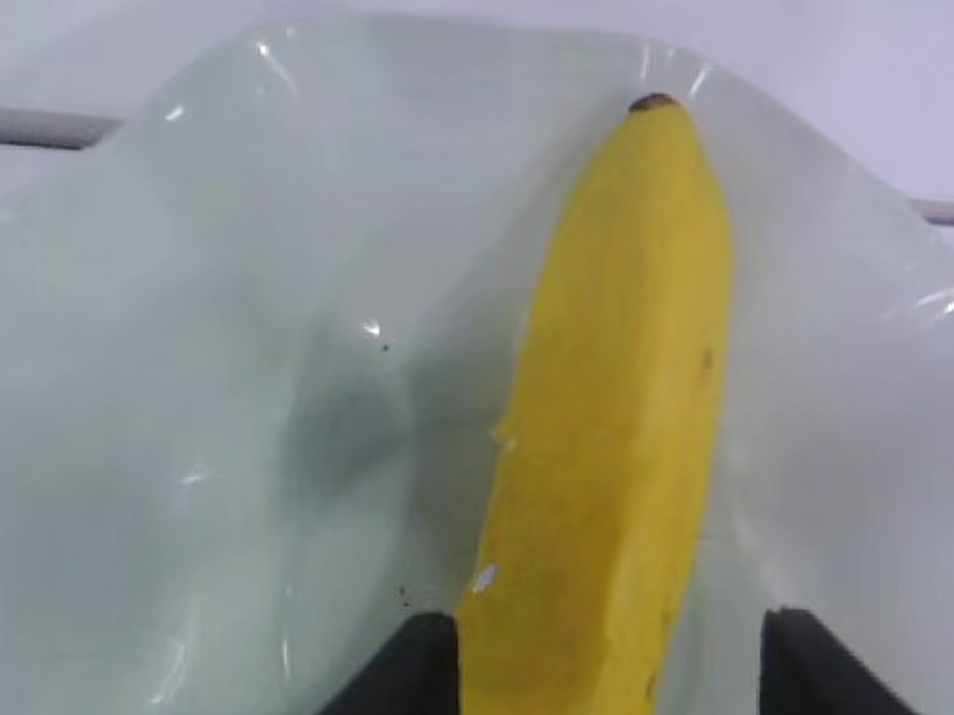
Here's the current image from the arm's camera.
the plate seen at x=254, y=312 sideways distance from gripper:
Left 0.06 meters
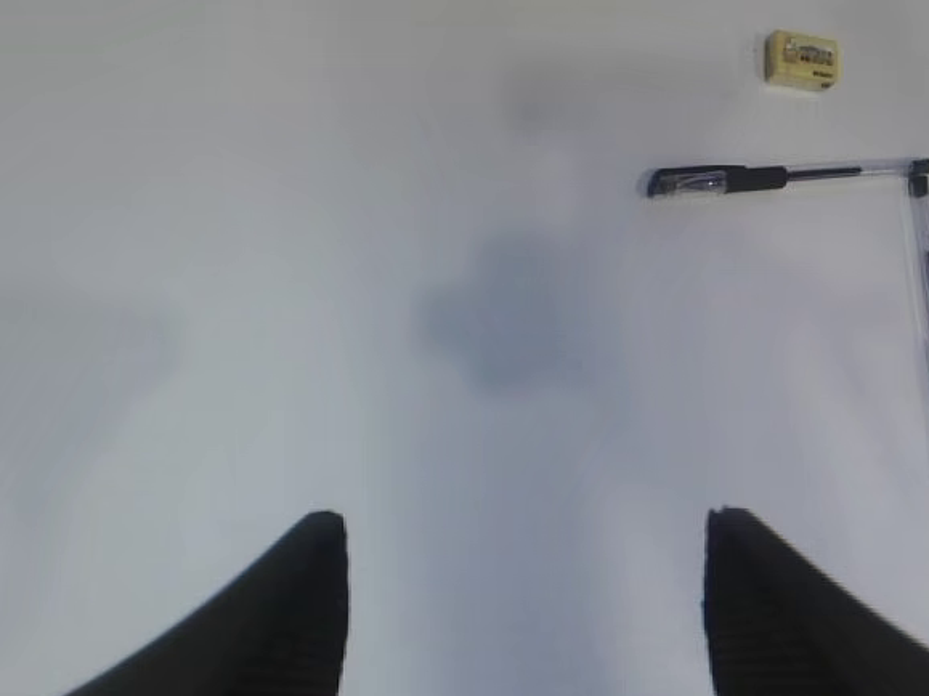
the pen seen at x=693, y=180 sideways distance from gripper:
Right 0.08 meters
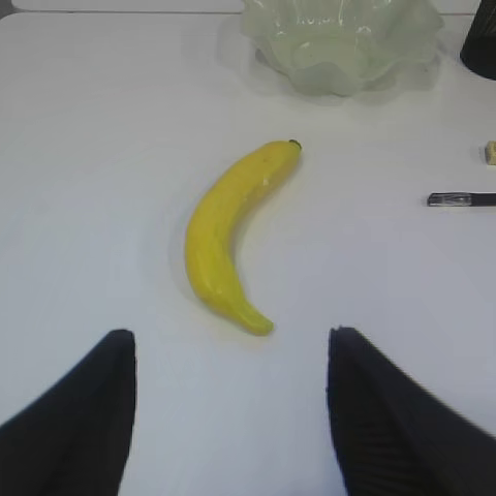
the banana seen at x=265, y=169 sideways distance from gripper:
Right 0.03 meters
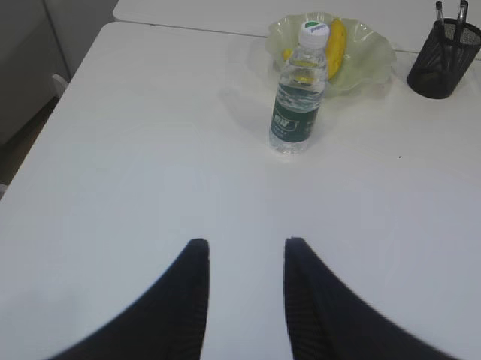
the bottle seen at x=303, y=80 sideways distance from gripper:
Right 0.07 meters
